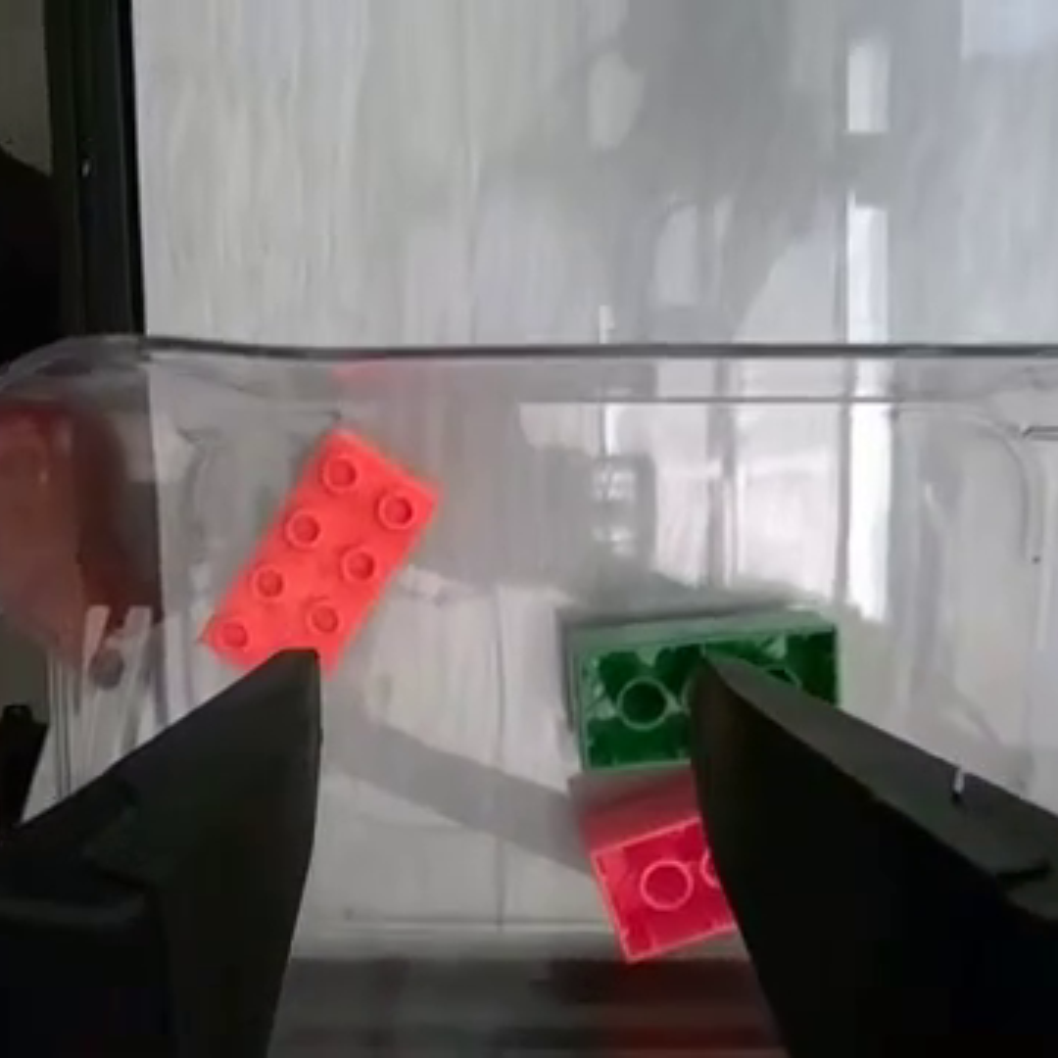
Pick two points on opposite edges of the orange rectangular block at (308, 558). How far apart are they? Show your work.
Actual span ≈ 3.1 cm
Endpoints: (267, 533), (374, 600)
Span in pixels = sqrt((374 - 267)^2 + (600 - 533)^2) = 126 px
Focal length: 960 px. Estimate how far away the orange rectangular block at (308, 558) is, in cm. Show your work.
Distance from the camera = focal length * actual span / span in pixels = 960 * 3.1 / 126 = 23.6 cm
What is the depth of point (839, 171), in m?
0.244
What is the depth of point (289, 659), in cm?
10.0
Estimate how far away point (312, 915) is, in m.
0.279
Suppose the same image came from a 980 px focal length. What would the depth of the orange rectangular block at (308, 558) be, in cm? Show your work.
Distance from the camera = focal length * actual span / span in pixels = 980 * 3.1 / 126 = 24.1 cm
